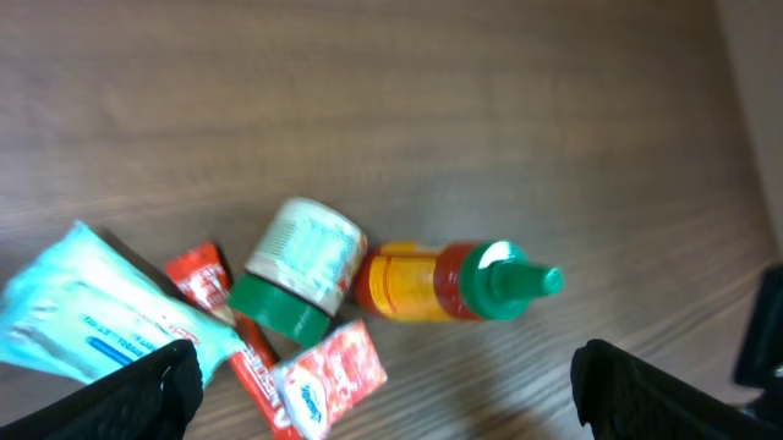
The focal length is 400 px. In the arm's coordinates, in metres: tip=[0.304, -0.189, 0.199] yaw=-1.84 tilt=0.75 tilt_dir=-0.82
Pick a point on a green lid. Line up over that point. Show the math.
Green lid: pixel (270, 306)
Where the gripper would land: (276, 316)
Error right in the picture ≈ -0.004 m
Error up in the picture ≈ 0.006 m
Picture right, in the arm's axes = (cos(yaw), sin(yaw)) = (cos(-1.84), sin(-1.84)) = (-0.266, -0.964)
Picture up, in the arm's axes = (-sin(yaw), cos(yaw)) = (0.964, -0.266)
Move = error right · picture right + error up · picture up = -0.004 · (-0.266, -0.964) + 0.006 · (0.964, -0.266) = (0.007, 0.002) m
Target = tip + move = (0.304, -0.189) + (0.007, 0.002) = (0.311, -0.187) m
Distance to move = √(0.007² + 0.002²) = 0.007 m
Lined up before moving (within 0.02 m)? 0.007 < 0.02, so yes
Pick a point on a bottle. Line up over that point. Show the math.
Bottle: pixel (469, 281)
Where the gripper would land: (276, 316)
Error right in the picture ≈ 0.083 m
Error up in the picture ≈ 0.021 m
Picture right, in the arm's axes = (cos(yaw), sin(yaw)) = (cos(-1.84), sin(-1.84)) = (-0.266, -0.964)
Picture up, in the arm's axes = (-sin(yaw), cos(yaw)) = (0.964, -0.266)
Move = error right · picture right + error up · picture up = 0.083 · (-0.266, -0.964) + 0.021 · (0.964, -0.266) = (-0.002, -0.086) m
Target = tip + move = (0.304, -0.189) + (-0.002, -0.086) = (0.302, -0.275) m
Distance to move = √((-0.002)² + (-0.086)²) = 0.086 m
Lined up before moving (within 0.02 m)? 0.086 ≥ 0.02, so no
